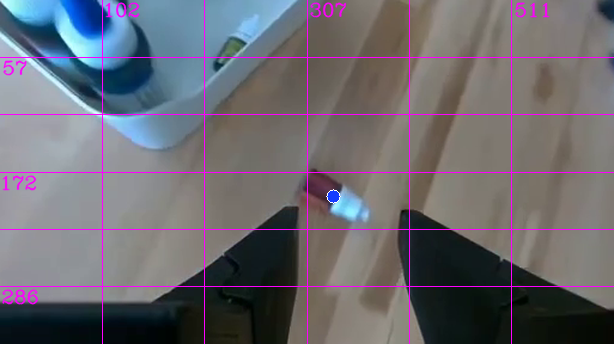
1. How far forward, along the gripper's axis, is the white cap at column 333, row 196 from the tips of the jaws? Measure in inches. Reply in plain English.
It's 5.2 inches.
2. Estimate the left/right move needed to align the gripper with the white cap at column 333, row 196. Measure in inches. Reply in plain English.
Close to 0.1 inches left.
